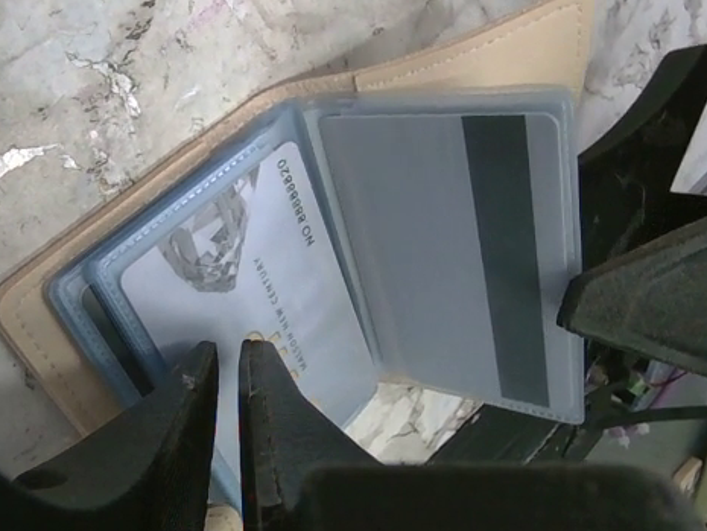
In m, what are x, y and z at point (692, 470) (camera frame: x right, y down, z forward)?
(0.340, 0.209, 0.717)

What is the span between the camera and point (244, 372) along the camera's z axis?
126 mm

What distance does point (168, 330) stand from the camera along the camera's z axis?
0.453 feet

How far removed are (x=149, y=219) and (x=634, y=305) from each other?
0.103 meters

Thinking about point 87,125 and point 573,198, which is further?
point 573,198

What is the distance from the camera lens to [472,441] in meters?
0.306

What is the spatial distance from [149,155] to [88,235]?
0.071 ft

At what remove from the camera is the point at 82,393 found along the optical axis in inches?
5.26

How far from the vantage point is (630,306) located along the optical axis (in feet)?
0.486

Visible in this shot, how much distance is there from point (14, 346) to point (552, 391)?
13.0 cm

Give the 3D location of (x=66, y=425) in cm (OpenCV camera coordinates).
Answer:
(-6.3, 3.5, 13.6)

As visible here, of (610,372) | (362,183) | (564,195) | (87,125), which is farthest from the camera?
(610,372)

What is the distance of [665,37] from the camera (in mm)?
362

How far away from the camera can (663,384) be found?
1.512 feet

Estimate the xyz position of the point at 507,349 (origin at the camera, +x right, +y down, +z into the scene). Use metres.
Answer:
(0.039, 0.022, 0.176)

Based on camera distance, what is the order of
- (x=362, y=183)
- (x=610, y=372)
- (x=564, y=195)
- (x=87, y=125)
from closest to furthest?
(x=87, y=125) → (x=564, y=195) → (x=362, y=183) → (x=610, y=372)

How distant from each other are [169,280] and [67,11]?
0.183 feet

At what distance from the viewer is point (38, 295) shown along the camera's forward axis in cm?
12.0

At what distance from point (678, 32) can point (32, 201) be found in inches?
14.33

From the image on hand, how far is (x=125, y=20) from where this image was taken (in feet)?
0.408

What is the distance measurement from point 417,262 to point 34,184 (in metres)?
0.096

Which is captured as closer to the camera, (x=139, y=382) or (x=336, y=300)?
(x=139, y=382)

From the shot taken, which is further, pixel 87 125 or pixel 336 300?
pixel 336 300
